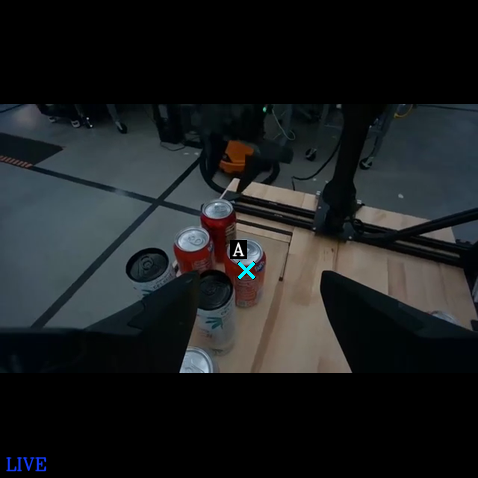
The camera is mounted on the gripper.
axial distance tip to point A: 217 millimetres
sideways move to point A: 2 millimetres left
